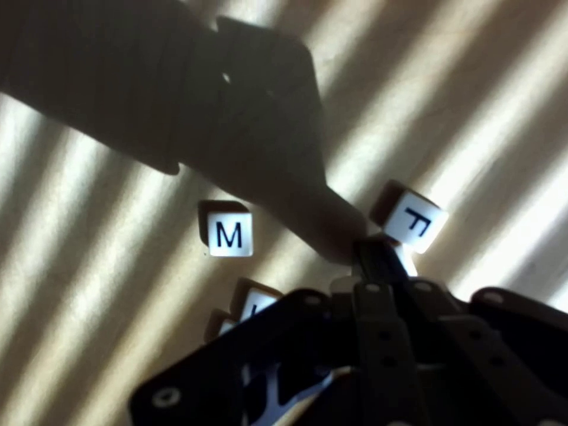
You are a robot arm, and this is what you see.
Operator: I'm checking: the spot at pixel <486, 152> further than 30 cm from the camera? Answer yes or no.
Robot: No.
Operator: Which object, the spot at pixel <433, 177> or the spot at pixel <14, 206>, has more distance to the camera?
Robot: spot at pixel <14, 206>
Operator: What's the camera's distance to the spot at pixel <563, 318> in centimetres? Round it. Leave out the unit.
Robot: 11
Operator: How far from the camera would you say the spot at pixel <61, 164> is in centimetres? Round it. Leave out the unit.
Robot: 19
